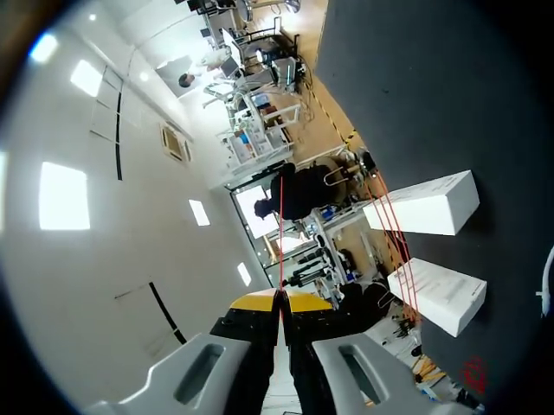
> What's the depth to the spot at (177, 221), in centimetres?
263
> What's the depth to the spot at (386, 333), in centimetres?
213
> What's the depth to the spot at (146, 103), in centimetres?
246
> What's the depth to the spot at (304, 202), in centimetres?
163
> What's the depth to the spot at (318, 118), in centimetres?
232
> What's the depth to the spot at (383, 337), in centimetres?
207
